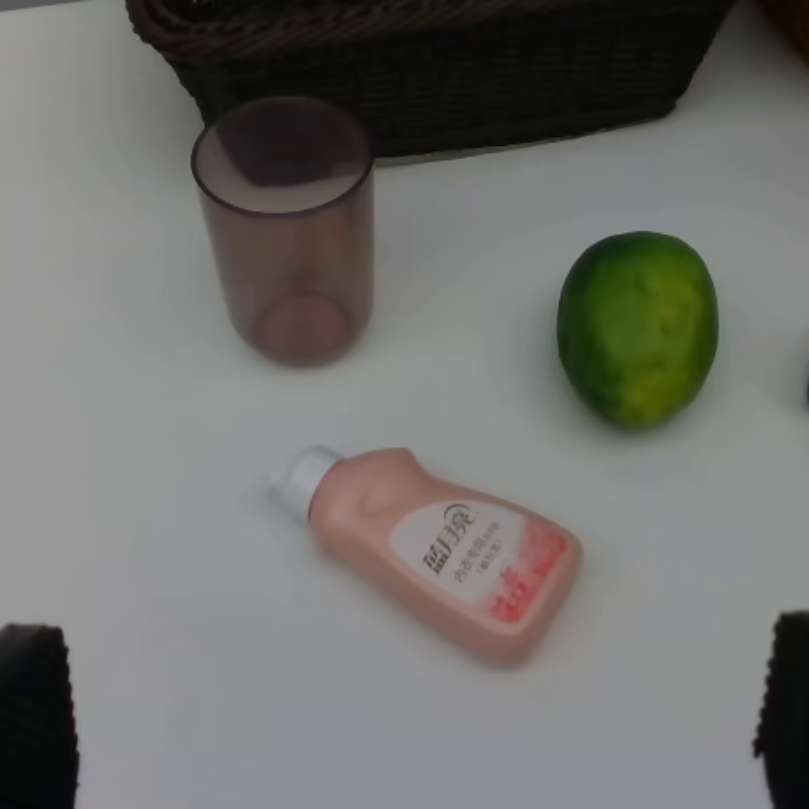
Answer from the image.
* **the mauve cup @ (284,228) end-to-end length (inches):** 4.4
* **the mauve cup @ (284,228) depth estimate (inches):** 15.3
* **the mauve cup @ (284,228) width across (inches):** 2.5
